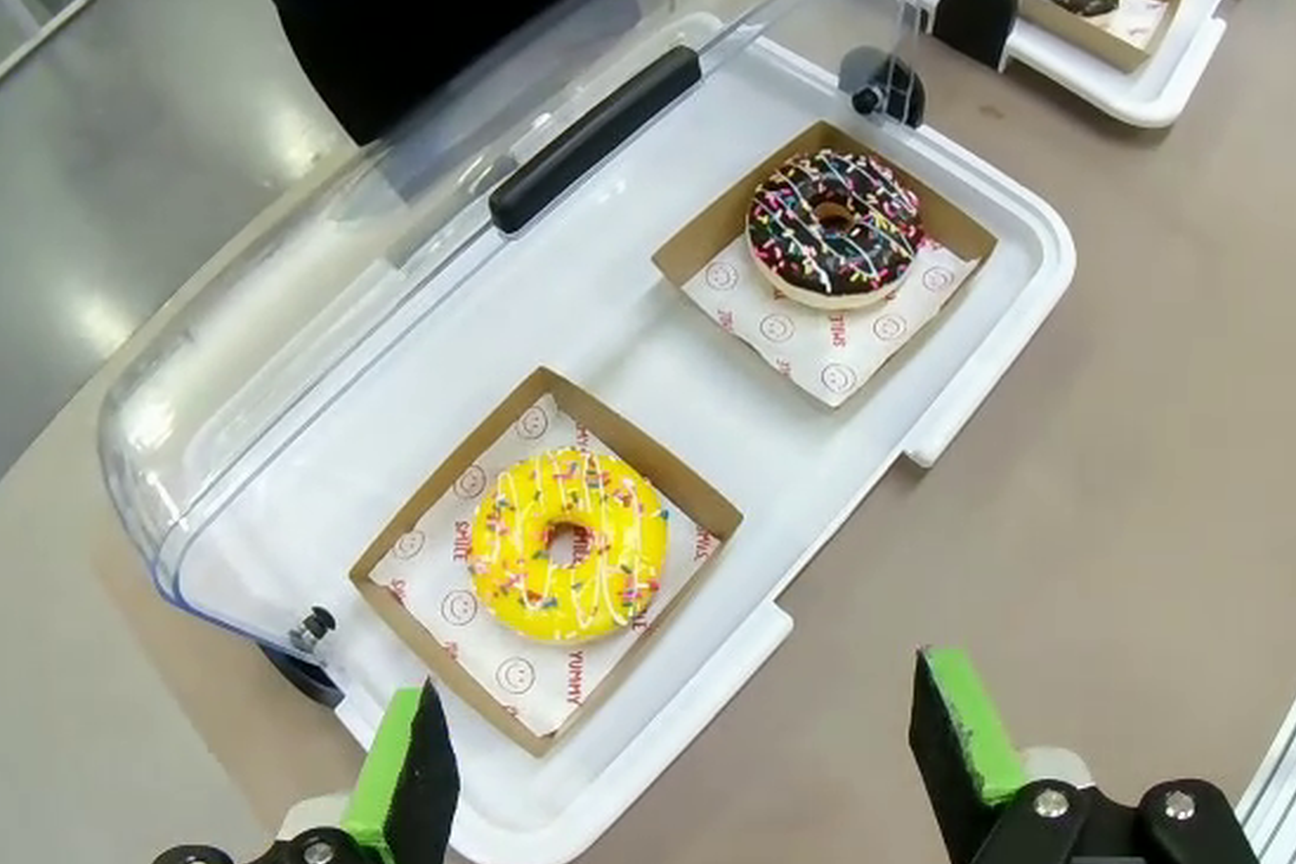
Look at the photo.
If the yellow donut near [548, 600] were moved halfway toward the sprinkled chocolate donut near [832, 230], would it then be left of the sprinkled chocolate donut near [832, 230] in the camera's view?
Yes.
If you rotated this photo by 180 degrees, would the sprinkled chocolate donut near [832, 230] be the higher of the two, compared with the yellow donut near [548, 600]?
No.
If paper is unrolled rightward across the image from beyond both, which of the sprinkled chocolate donut near [832, 230] or the yellow donut near [548, 600] vanishes under it second?
The sprinkled chocolate donut.
